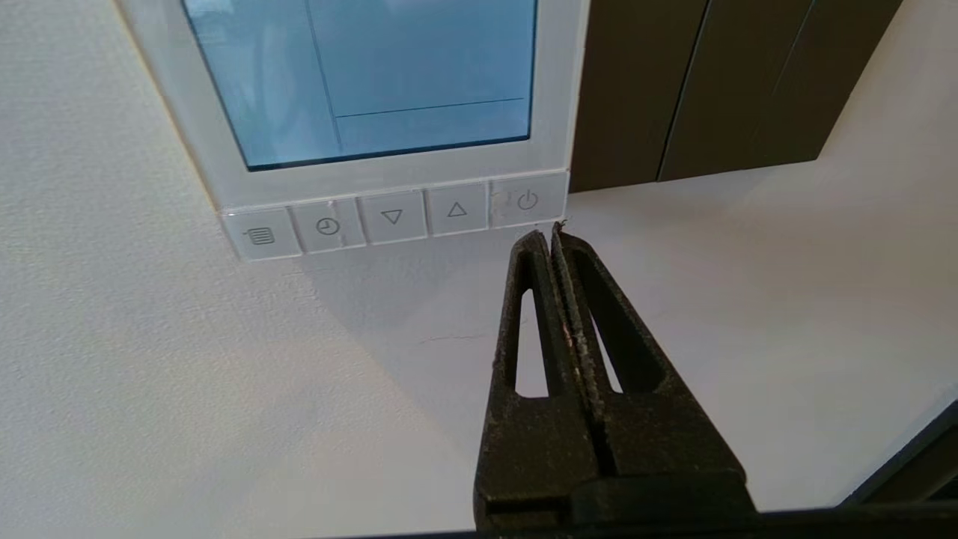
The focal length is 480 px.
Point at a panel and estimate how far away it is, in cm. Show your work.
Pixel: (381, 177)
Edges: (178, 129), (574, 129)
Size in the image = 574 - 178 = 396 px
Real size ≈ 8.5 cm
Distance = focal length * real size / size in the image = 480 * 8.5 / 396 = 10.3 cm
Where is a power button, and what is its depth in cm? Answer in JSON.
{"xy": [527, 200], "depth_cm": 12.4}
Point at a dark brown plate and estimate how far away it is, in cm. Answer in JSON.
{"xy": [712, 81], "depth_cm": 12.1}
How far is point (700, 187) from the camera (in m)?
0.16
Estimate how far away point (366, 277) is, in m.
0.15
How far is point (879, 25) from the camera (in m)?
0.12
